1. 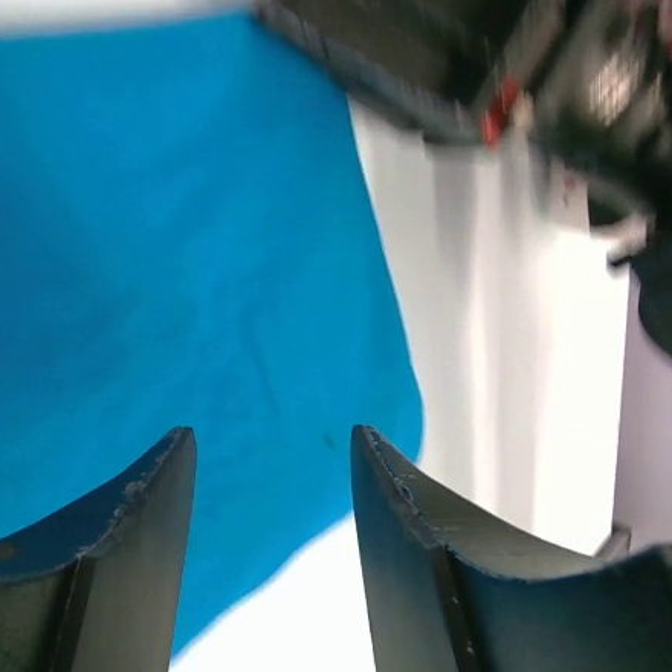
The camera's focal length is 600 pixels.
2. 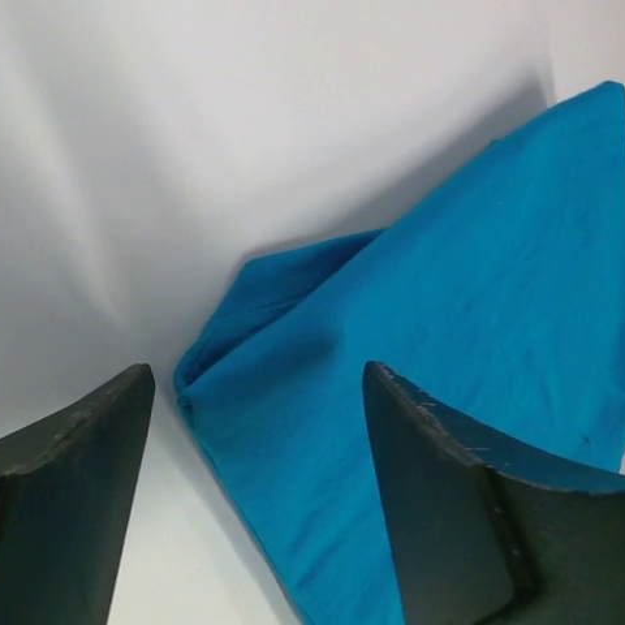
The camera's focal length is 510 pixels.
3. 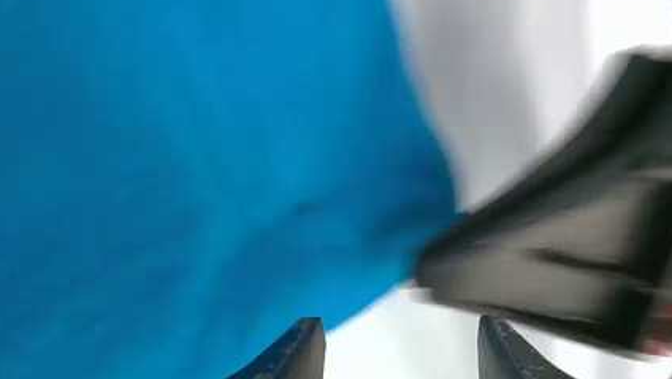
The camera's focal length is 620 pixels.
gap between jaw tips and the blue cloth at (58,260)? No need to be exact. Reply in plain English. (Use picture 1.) The distance from the fingertips to the blue cloth at (58,260) is 8 cm.
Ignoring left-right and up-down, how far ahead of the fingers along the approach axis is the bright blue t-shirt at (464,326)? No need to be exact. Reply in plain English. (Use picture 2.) Ignoring sideways offset, the bright blue t-shirt at (464,326) is ahead of the fingertips along the tool axis by 5 cm.
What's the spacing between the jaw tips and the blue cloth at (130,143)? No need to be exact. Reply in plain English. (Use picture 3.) The distance from the fingertips to the blue cloth at (130,143) is 9 cm.
